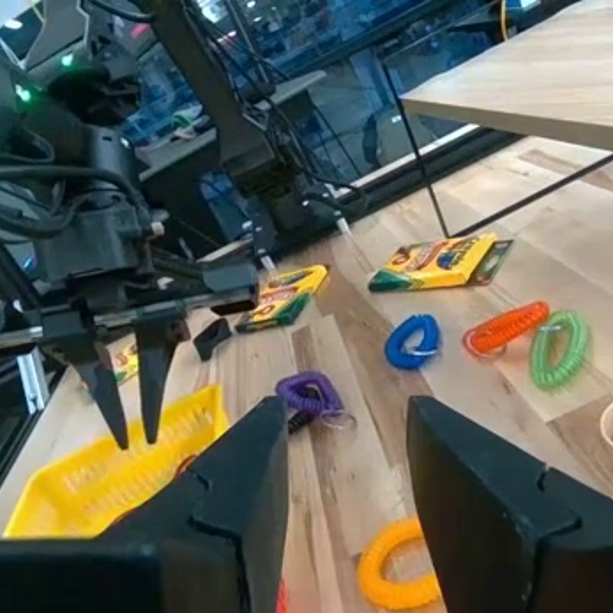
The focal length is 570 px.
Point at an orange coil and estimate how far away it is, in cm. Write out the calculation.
Location: (513, 324)
Opposite edges: (466, 347), (547, 307)
Size in pixels = sqrt((547 - 466)**2 + (347 - 307)**2) = 90 px
Physical size ~ 5.7 cm
Distance = focal length * physical size / size in pixels = 570 * 5.7 / 90 = 36.1 cm
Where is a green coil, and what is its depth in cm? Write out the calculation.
Location: (552, 377)
Opposite edges: (530, 350), (587, 350)
Size in pixels = 587 - 530 = 57 px
Physical size ~ 3.2 cm
Distance = focal length * physical size / size in pixels = 570 * 3.2 / 57 = 32.0 cm
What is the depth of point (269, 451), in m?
0.080
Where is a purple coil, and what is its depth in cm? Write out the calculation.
Location: (320, 400)
Opposite edges: (276, 393), (336, 393)
Size in pixels = 336 - 276 = 60 px
Physical size ~ 4.3 cm
Distance = focal length * physical size / size in pixels = 570 * 4.3 / 60 = 40.9 cm
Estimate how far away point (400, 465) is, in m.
0.330
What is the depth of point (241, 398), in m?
0.480
